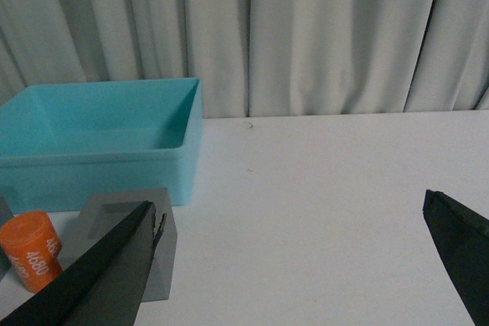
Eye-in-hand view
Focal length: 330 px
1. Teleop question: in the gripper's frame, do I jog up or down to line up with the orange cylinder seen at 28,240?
down
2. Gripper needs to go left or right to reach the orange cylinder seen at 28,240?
left
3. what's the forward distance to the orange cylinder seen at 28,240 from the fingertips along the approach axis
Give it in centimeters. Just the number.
15
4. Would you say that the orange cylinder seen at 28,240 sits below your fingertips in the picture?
yes
